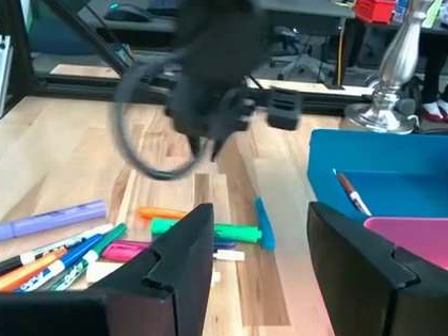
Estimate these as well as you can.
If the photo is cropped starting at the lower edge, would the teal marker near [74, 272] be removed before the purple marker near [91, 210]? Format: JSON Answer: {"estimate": "yes"}
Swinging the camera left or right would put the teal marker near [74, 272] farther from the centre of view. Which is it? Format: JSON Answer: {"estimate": "right"}
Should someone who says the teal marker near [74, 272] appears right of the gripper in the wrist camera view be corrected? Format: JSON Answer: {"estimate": "yes"}
